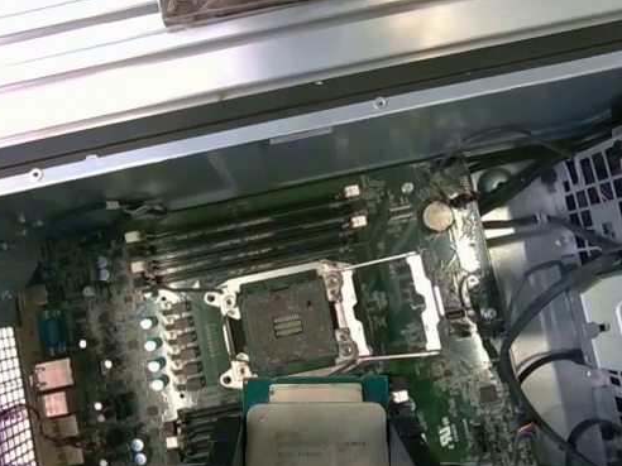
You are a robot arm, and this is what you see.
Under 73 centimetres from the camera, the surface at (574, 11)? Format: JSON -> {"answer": true}
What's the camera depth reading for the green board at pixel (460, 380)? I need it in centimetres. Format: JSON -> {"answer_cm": 33.5}
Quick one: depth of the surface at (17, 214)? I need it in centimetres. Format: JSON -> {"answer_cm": 26.2}
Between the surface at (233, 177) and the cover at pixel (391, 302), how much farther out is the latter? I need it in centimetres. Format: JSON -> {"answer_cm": 4.6}
